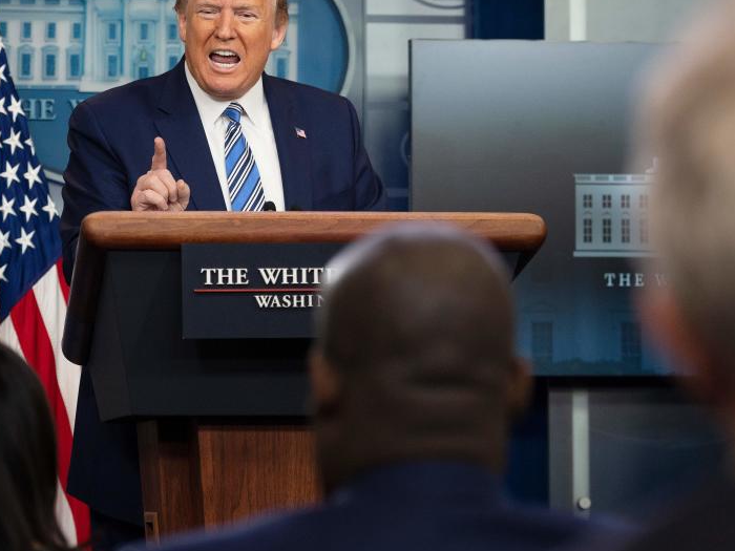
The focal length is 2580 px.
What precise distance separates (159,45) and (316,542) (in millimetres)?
7907

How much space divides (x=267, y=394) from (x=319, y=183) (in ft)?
4.85

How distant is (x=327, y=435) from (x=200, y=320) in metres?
2.02

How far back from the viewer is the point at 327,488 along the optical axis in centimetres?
177

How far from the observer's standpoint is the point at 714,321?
1.22m

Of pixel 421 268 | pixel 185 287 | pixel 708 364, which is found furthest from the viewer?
pixel 185 287

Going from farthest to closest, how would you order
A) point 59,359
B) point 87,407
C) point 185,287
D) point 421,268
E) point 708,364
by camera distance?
point 59,359
point 87,407
point 185,287
point 421,268
point 708,364

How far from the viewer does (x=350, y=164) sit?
539 centimetres

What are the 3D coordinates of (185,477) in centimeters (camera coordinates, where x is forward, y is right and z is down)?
(402, -28, 31)

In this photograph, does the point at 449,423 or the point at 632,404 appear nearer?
the point at 449,423

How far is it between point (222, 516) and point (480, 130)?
5463 mm

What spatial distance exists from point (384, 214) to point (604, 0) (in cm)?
595

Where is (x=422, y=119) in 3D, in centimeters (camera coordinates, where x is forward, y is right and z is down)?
(909, 19, -55)

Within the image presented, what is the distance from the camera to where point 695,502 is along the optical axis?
110cm

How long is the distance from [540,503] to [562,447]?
12.7 inches

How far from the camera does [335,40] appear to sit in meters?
9.56

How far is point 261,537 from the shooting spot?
5.53 feet

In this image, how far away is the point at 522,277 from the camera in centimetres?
904

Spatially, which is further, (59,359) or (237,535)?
(59,359)

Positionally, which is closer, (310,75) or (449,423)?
(449,423)

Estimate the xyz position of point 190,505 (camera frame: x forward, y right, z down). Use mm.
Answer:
(4004, -274, 356)

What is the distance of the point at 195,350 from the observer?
152 inches

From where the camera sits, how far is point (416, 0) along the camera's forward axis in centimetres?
974
